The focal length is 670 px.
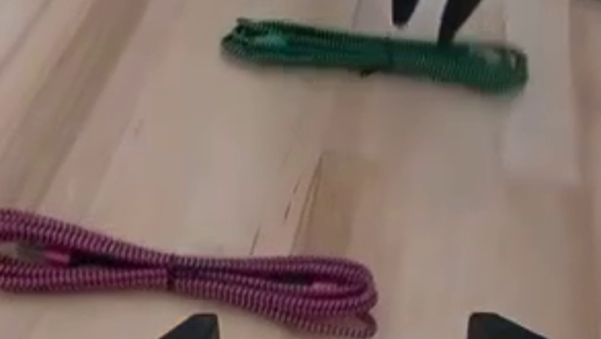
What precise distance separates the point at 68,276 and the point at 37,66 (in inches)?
4.84

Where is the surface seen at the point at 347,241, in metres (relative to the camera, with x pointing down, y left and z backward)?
(0.032, -0.021, -0.296)

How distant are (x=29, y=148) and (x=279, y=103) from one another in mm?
122

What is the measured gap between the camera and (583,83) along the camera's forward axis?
398mm

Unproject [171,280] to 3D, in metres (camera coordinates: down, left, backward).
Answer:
(0.044, 0.052, -0.262)

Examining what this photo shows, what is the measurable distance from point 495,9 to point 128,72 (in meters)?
0.233

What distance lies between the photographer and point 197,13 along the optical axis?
1.227 feet

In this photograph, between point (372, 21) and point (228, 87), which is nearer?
point (228, 87)

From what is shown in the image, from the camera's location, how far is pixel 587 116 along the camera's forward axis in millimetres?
380

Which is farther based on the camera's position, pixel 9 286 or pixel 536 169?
pixel 536 169

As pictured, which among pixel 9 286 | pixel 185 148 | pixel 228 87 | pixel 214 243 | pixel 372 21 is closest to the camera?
pixel 9 286

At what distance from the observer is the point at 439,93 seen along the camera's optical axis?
1.212ft

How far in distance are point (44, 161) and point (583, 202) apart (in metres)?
0.261

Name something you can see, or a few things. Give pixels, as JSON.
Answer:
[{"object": "purple cable", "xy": [173, 274]}]

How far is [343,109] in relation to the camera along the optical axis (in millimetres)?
348

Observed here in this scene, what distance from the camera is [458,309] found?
0.284 metres

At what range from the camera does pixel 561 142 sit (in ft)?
1.188

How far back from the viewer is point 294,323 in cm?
26.5
